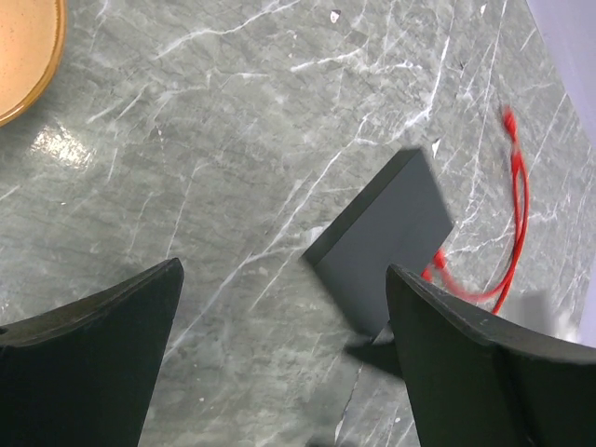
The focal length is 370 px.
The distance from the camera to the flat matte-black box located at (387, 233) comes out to 33.4cm.
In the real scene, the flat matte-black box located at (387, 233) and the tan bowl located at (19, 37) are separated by 28.4cm, point to point.
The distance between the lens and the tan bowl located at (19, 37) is 13.5cm.
